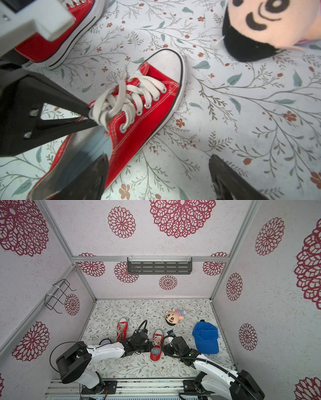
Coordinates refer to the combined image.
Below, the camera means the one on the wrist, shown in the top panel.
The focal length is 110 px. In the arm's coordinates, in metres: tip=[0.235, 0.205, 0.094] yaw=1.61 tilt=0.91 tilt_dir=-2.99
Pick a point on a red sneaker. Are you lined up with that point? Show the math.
Red sneaker: at (149, 110)
Spot straight below the gripper: (167, 158)
Offset right in the picture ~ -0.020 m
Offset up in the picture ~ 0.055 m
Picture right, in the arm's axes = (cos(yaw), sin(yaw)) = (cos(1.61), sin(1.61)) = (-0.039, 0.999)
Picture up, in the arm's axes = (-sin(yaw), cos(yaw)) = (-0.999, -0.039)
Move = offset right * picture right + offset up * picture up = -0.020 * (-0.039, 0.999) + 0.055 * (-0.999, -0.039) = (-0.054, -0.022) m
New position = tip + move = (0.235, 0.205) + (-0.054, -0.022) = (0.181, 0.183) m
Distance to move = sqrt((-0.054)**2 + (-0.022)**2) = 0.058 m
Lined up (within 0.02 m)? 0.058 >= 0.02, so no
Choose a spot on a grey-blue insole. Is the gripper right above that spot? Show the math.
Grey-blue insole: at (93, 147)
Spot straight below the gripper: (167, 158)
Offset right in the picture ~ -0.097 m
Offset up in the picture ~ 0.013 m
Picture right, in the arm's axes = (cos(yaw), sin(yaw)) = (cos(1.61), sin(1.61)) = (-0.039, 0.999)
Picture up, in the arm's axes = (-sin(yaw), cos(yaw)) = (-0.999, -0.039)
Move = offset right * picture right + offset up * picture up = -0.097 * (-0.039, 0.999) + 0.013 * (-0.999, -0.039) = (-0.009, -0.097) m
New position = tip + move = (0.235, 0.205) + (-0.009, -0.097) = (0.226, 0.108) m
Distance to move = sqrt((-0.009)**2 + (-0.097)**2) = 0.097 m
Lined up (within 0.02 m)? 0.097 >= 0.02, so no
